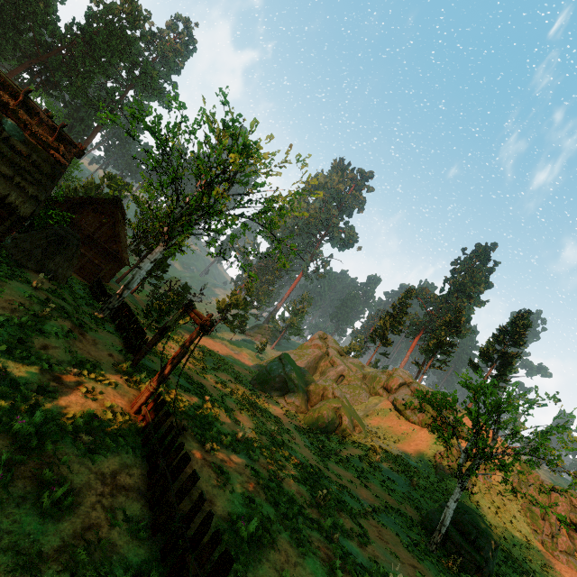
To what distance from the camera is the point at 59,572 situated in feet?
14.7

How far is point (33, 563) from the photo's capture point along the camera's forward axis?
4.47m

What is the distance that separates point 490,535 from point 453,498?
3.28 m

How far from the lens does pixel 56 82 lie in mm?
56312

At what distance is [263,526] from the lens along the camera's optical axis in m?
8.35

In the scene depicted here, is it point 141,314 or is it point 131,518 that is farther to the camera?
point 141,314

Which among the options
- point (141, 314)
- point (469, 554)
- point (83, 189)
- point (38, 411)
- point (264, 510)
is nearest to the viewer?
point (38, 411)

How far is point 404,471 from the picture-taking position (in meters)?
24.1

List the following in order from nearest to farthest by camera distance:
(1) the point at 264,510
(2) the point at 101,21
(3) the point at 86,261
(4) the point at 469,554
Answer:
(1) the point at 264,510 → (4) the point at 469,554 → (3) the point at 86,261 → (2) the point at 101,21

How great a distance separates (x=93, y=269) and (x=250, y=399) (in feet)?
64.4

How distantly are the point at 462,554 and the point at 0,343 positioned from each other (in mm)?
22608

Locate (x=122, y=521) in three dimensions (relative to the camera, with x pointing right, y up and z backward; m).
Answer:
(-3.39, -4.76, -5.89)

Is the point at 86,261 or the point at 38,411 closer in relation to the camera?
the point at 38,411

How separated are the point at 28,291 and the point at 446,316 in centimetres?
5307

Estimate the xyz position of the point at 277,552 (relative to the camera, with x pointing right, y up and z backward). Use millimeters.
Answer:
(-309, -7234, -7914)

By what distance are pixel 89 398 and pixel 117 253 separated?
2430cm

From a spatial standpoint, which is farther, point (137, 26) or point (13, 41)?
point (137, 26)

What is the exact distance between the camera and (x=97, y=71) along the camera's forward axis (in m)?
59.1

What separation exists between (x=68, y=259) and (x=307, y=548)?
1884 centimetres

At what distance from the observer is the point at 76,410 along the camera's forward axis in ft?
25.7

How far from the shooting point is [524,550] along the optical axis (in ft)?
71.1

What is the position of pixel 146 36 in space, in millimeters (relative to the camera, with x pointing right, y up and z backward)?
(-32792, 58193, -66625)

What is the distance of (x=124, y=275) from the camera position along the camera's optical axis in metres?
48.6
